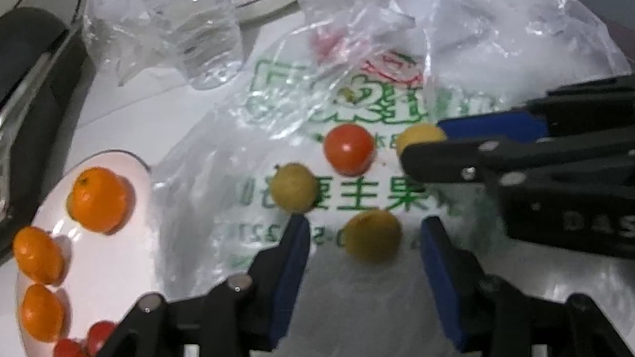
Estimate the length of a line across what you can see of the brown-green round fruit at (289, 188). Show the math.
Physical span ~ 2.5 cm
Edge pixels: (269, 188), (318, 188)
Span in the image = 318 - 269 = 49 px
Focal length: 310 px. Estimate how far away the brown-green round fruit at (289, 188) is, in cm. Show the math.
Depth = focal length * physical span / span in the image = 310 * 2.5 / 49 = 15.8 cm
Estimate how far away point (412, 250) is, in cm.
14.4
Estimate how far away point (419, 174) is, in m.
0.133
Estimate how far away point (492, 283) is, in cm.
7.5
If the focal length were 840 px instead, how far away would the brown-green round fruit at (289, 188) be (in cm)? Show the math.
Depth = focal length * physical span / span in the image = 840 * 2.5 / 49 = 42.9 cm
